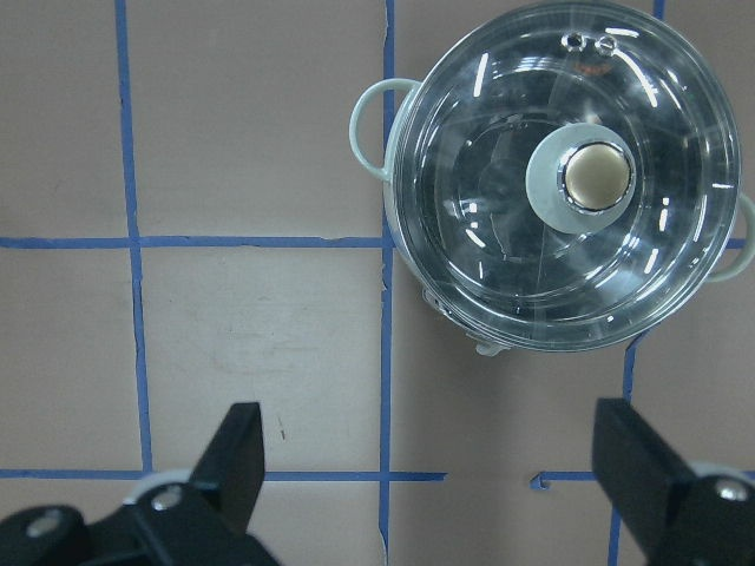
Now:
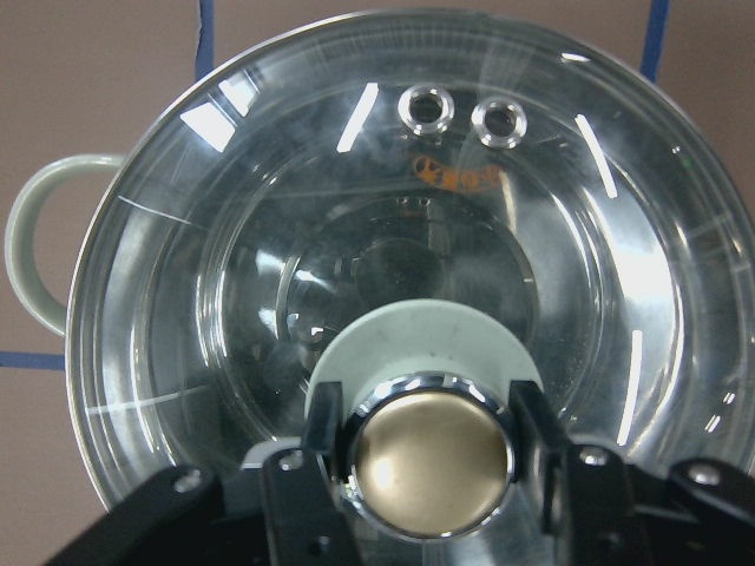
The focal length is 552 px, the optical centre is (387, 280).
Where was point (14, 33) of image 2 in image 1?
[280, 36]
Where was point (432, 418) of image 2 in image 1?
[596, 156]
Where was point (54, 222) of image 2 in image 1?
[299, 151]
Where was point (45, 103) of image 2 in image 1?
[297, 77]
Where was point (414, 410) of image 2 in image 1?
[589, 154]
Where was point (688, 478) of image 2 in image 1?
on the gripper
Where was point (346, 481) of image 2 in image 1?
[560, 188]
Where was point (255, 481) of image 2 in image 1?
on the gripper
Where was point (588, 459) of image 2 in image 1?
on the gripper
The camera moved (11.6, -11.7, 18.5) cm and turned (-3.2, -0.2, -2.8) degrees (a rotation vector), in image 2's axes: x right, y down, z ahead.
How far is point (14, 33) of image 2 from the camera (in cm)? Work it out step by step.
Match in image 1: (280, 36)
Lens distortion: small
Corrected for the turn = (280, 36) rotated by (3.2, 0.2, 2.8) degrees = (292, -7)
Shift in x = 292 - 14 = 278 px
Pixels from centre = 292 - 387 = -95 px
Depth = (focal length × move right - pixels from centre × move ahead) / shift = (552 × 11.6 - (-95) × 18.5) / 278 = (6403.2 - (-1757.5)) / 278 = 8160.7 / 278 = 29.4 cm
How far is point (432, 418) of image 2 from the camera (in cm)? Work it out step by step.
Match in image 1: (596, 156)
Lens distortion: small
Corrected for the turn = (596, 156) rotated by (3.2, 0.2, 2.8) degrees = (608, 134)
Shift in y = 134 - 418 = -284 px
Pixels from centre = 134 - 280 = -146 px
Depth = (focal length × move down - pixels from centre × move ahead) / shift = (552 × (-11.7) - (-146) × 18.5) / (-284) = (-6458.4 - (-2701)) / (-284) = -3757.4 / (-284) = 13.2 cm
